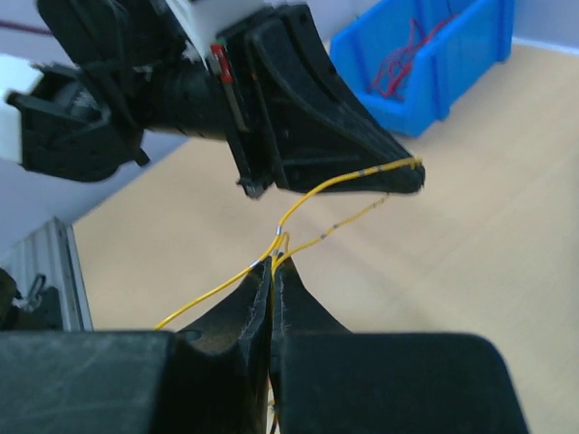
How far does the camera sit from point (376, 94)?
Its depth is about 58cm.
Could you check which is nearer to the camera, point (151, 91) or point (508, 75)?
Closer: point (151, 91)
So is point (59, 122) further from the camera than 10cm, would you say? (yes/no)
yes
